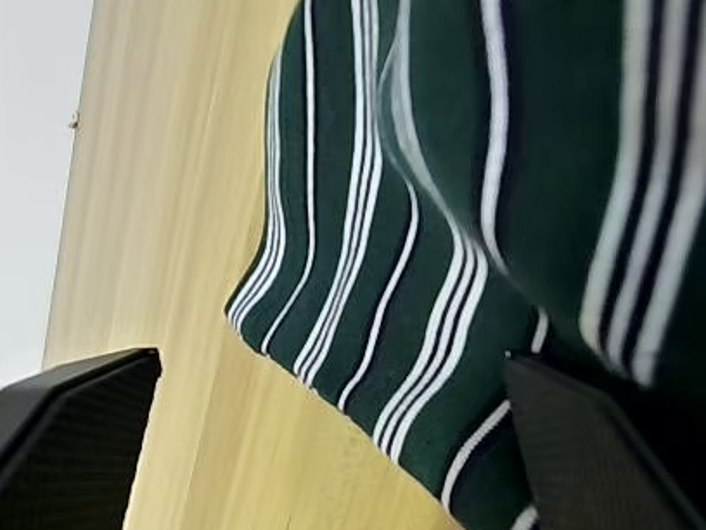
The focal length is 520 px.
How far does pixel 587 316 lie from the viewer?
0.088 meters

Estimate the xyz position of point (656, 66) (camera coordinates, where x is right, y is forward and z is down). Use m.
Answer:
(0.041, 0.078, -0.027)

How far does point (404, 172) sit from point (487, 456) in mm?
70

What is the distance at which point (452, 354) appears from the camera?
11.7cm

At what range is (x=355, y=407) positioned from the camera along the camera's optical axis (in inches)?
5.51

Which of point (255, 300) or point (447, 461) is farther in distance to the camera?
point (255, 300)

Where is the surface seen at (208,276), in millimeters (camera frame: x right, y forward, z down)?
(-66, 235, 5)

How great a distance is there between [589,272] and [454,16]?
54 mm

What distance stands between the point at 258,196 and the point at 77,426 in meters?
0.146

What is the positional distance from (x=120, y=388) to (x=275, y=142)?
12.7 centimetres

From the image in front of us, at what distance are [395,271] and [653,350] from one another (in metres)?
0.068

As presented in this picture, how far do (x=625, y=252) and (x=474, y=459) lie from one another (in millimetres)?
51

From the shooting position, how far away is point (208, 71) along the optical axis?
0.269m

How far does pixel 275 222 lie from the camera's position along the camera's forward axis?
0.614 ft

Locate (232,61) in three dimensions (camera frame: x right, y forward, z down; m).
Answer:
(-0.055, 0.244, -0.092)

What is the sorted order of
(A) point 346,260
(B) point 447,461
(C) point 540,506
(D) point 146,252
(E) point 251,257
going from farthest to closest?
(D) point 146,252 → (E) point 251,257 → (A) point 346,260 → (B) point 447,461 → (C) point 540,506

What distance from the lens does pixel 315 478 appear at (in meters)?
0.150

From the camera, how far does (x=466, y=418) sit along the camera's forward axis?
0.366 feet

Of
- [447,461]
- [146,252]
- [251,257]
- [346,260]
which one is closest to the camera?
[447,461]

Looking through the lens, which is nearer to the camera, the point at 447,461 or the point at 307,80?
the point at 447,461

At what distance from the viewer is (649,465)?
0.059 meters

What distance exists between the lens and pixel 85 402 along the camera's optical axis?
0.069 meters

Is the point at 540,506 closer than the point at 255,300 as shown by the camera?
Yes
